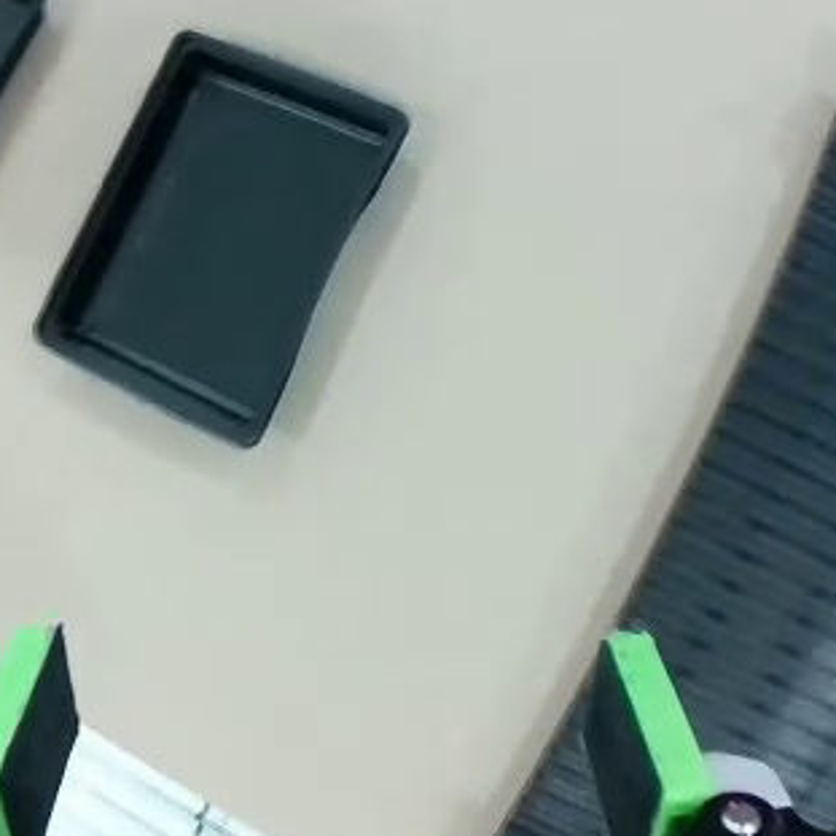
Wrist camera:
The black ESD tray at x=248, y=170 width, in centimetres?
Around 13 centimetres across.
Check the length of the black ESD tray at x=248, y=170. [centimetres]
That's around 19 centimetres.
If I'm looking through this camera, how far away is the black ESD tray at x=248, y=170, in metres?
0.51 metres from the camera.
